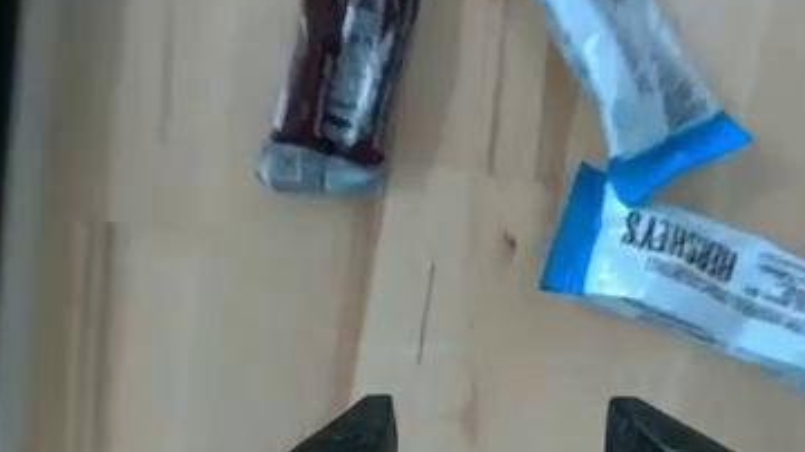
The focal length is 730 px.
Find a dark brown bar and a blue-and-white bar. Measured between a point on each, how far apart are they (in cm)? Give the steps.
Dark brown bar: at (354, 36), depth ≈ 16.8 cm
Blue-and-white bar: at (723, 285), depth ≈ 17.6 cm
Offset across the image ≈ 10.6 cm
Depth offset = 17.6 − 16.8 = 0.8 cm
Distance = √(offset across the image² + depth offset²) = √(10.6² + 0.8²) = 10.6 cm
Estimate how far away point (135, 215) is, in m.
0.184
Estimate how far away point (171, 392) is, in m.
0.192
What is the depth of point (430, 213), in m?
0.186
